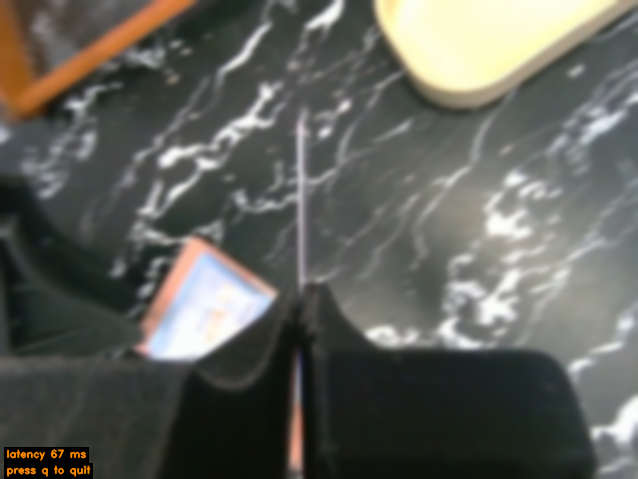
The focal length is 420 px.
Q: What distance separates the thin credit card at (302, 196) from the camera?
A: ~30.0cm
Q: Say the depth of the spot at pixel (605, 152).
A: ~24.4cm
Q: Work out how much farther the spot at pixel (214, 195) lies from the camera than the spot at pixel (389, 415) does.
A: ~29.2cm
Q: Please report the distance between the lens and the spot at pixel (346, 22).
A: ~29.5cm
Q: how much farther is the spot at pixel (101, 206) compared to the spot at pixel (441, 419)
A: ~32.7cm
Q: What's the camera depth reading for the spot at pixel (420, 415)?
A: ~3.1cm
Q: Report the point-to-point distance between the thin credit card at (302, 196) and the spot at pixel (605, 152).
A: ~19.4cm
